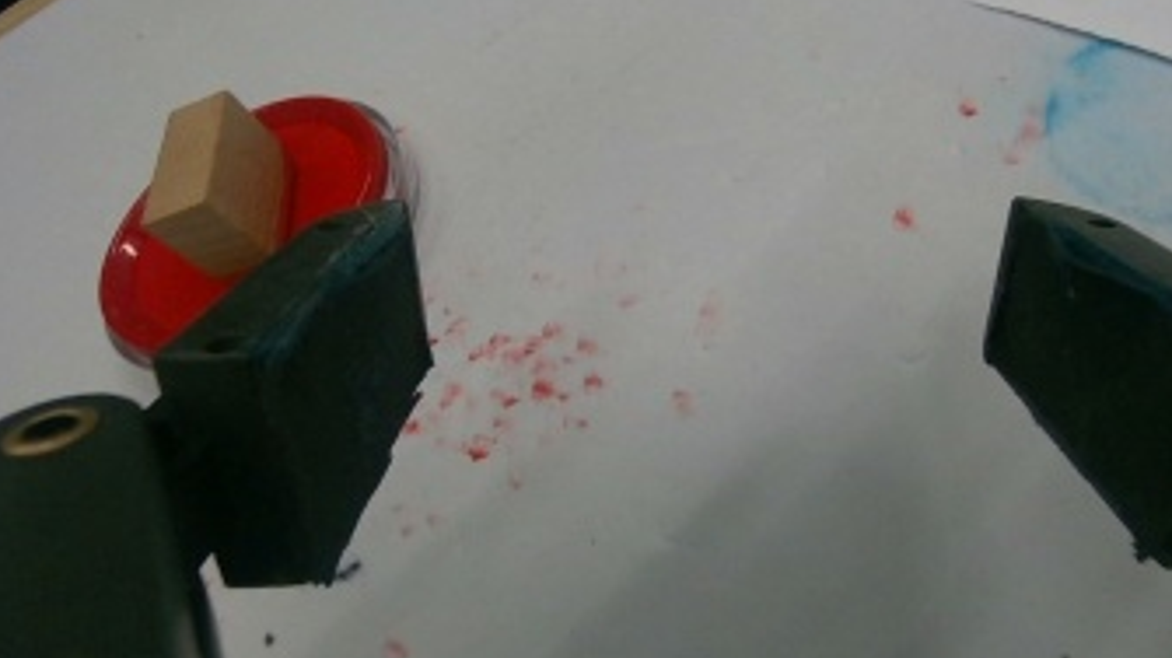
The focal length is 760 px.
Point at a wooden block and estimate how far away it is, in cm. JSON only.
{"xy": [218, 187], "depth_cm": 15.2}
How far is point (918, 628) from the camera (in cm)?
10.7
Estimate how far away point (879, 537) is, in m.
0.115
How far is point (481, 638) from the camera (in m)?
0.124
